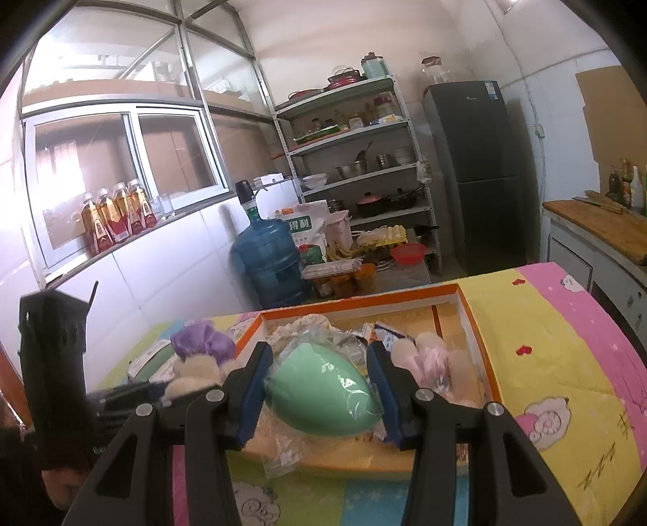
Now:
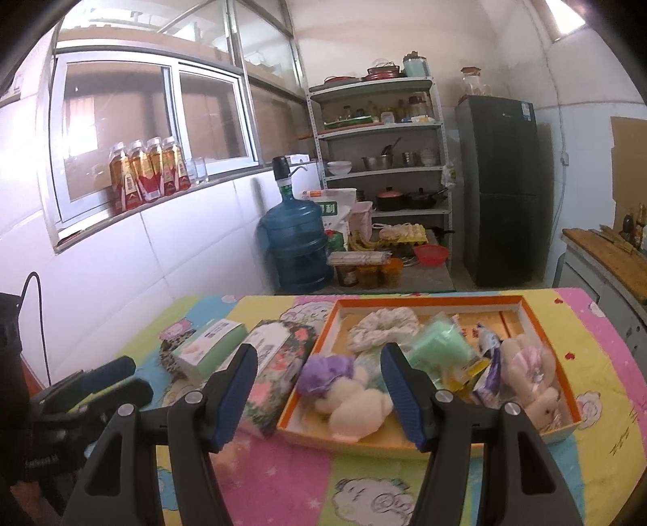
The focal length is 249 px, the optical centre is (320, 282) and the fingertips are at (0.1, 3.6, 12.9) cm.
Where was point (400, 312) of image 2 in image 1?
[307, 318]
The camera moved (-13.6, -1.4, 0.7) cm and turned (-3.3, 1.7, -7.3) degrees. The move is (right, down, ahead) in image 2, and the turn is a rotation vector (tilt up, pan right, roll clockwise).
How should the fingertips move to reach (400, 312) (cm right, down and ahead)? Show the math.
In image 1: (307, 318)
Lens distortion: small
Without the rotation = (307, 318) rotated by (3.3, -1.7, 7.3) degrees = (296, 301)
Disparity in x = 296 - 400 = -104 px
Pixels from centre = 296 - 320 = -24 px
Depth = (focal length * move right - pixels from centre * move ahead) / disparity = (249 * (-13.6) - (-24) * 0.7) / (-104) = (-3386.4 - (-16.8)) / (-104) = -3369.6 / (-104) = 32.4 cm
Right of the camera: about 10.9 cm
Down from the camera: about 4.0 cm
Offset = (right, down, depth) - fingertips = (10.9, 4.0, 32.4) - (0.1, 3.6, 12.9) = (10.8, 0.4, 19.5) cm
If I closed now, would that point be between the fingertips? no
